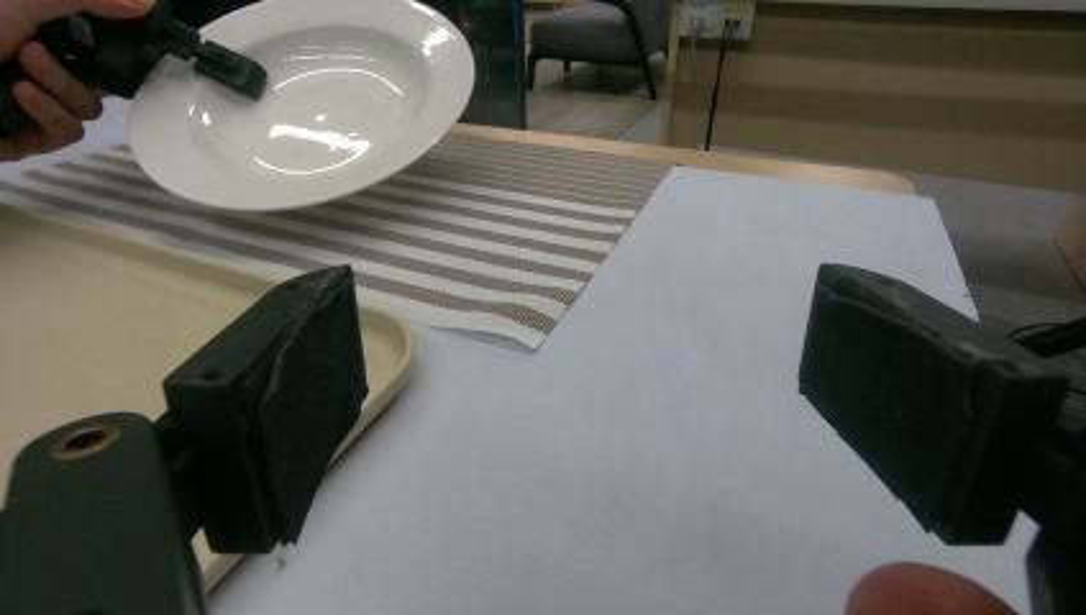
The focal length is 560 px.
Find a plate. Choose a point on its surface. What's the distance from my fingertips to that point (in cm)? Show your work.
Where the fingertips would meet: at (586, 339), depth ≈ 11.2 cm
Plate: at (300, 96), depth ≈ 39.4 cm
Forward = object depth − fingertip depth = 39.4 − 11.2 = 28.2 cm
Right of the fingertips ≈ -18.0 cm
Down from the fingertips ≈ -15.7 cm
Total distance = √(forward² + right² + down²) = √(28.2² + (-18.0)² + (-15.7)²) = 37.0 cm
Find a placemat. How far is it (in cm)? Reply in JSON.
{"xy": [513, 231], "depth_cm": 32.9}
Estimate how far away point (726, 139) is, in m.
1.48
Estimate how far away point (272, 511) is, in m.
0.07
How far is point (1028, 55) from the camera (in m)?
1.19
